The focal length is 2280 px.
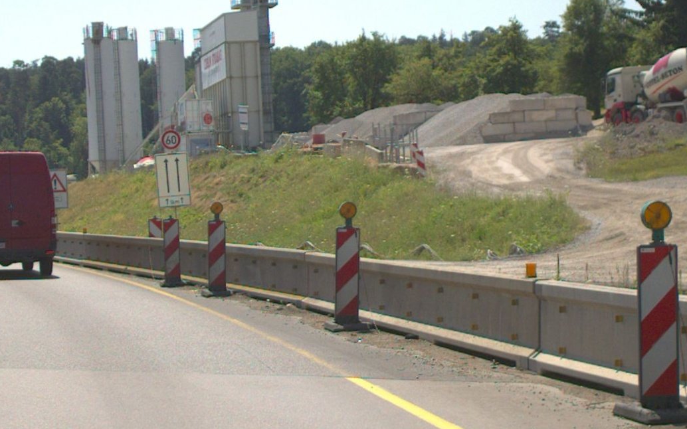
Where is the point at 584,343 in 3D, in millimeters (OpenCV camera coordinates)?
(2020, 1074, 19223)

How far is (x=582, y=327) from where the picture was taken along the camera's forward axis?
19232 mm

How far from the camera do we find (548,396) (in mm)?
17855

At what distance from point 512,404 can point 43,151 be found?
101 ft

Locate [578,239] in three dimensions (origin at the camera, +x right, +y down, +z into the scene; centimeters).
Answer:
(584, 61, 5702)

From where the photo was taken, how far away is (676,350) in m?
15.6

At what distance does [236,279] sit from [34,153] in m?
12.0

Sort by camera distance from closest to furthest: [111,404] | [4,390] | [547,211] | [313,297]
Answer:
[111,404] < [4,390] < [313,297] < [547,211]

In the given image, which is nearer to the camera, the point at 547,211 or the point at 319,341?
the point at 319,341

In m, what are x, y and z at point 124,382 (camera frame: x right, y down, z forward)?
(-1.91, 1.46, 19.73)

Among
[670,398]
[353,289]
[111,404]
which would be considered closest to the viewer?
[670,398]

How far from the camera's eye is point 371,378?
20.0 metres

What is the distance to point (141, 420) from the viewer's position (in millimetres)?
16245

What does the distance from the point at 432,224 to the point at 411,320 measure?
43.0m

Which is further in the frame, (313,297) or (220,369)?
(313,297)

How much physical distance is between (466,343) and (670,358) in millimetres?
7249

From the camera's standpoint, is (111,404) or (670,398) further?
(111,404)

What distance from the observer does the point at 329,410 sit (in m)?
16.9

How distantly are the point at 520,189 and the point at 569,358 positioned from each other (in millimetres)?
55708

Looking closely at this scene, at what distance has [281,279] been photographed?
3508 centimetres

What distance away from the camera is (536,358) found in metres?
20.3

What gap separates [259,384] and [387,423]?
355cm

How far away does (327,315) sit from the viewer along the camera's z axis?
97.8 feet
